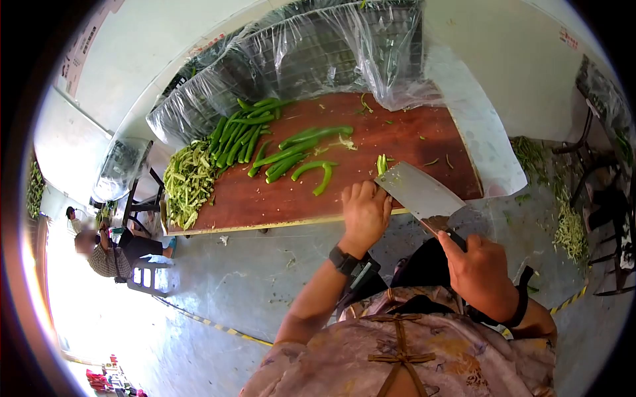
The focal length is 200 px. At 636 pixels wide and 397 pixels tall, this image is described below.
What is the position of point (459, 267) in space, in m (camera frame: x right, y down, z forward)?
(0.146, 0.068, 0.203)

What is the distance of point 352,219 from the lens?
379mm

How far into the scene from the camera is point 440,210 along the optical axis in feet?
1.02

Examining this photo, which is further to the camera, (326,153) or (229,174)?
(229,174)

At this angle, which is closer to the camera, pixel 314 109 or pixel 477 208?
pixel 314 109

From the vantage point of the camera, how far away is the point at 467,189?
0.37 metres

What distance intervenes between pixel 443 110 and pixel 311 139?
0.36m

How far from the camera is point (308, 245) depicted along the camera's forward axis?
1.21 meters

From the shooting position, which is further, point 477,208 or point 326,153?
point 477,208

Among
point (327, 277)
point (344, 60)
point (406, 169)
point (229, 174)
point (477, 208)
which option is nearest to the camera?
point (327, 277)

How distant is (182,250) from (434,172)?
1941mm

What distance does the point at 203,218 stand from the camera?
20.90 inches

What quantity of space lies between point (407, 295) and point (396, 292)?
0.094 ft

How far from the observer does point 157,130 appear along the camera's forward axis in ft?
1.58

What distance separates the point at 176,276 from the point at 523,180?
2.28 metres

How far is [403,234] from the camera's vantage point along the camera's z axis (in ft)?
3.61

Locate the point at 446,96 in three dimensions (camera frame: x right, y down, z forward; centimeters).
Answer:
(31.2, -32.3, 44.7)

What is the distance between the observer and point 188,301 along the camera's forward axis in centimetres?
124.8

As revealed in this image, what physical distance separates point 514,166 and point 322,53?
1.880ft

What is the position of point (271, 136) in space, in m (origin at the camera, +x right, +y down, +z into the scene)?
(-0.191, -0.215, 0.549)

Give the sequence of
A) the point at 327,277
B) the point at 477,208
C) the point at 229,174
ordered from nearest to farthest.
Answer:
the point at 327,277 < the point at 229,174 < the point at 477,208

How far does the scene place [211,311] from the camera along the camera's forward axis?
116.8 cm

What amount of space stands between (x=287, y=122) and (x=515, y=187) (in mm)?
633
